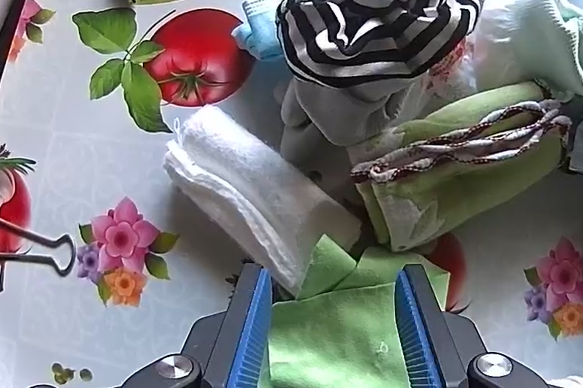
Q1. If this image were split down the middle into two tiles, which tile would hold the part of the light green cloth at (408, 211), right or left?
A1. right

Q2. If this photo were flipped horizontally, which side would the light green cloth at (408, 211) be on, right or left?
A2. left

